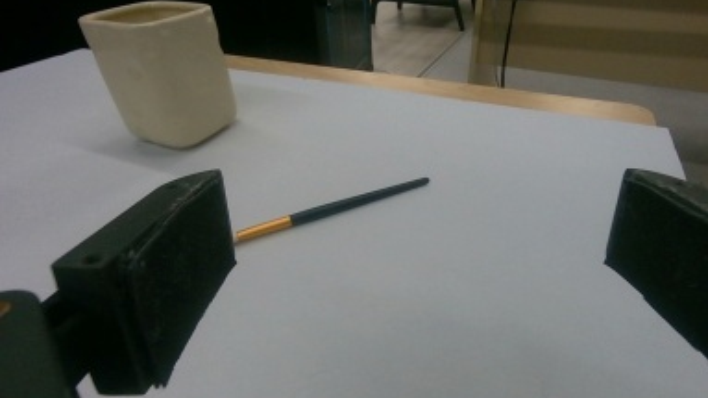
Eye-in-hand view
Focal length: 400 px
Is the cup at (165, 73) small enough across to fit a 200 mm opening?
Yes.
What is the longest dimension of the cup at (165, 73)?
138 mm.
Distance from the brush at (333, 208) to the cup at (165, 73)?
178 mm.
